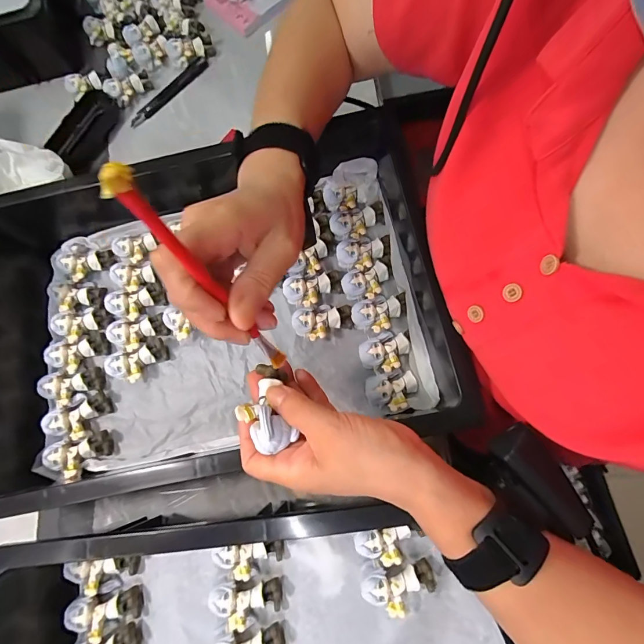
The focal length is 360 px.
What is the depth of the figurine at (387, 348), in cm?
37.2
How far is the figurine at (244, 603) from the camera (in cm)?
32.6
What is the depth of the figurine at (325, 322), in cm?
38.6
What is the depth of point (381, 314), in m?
0.37
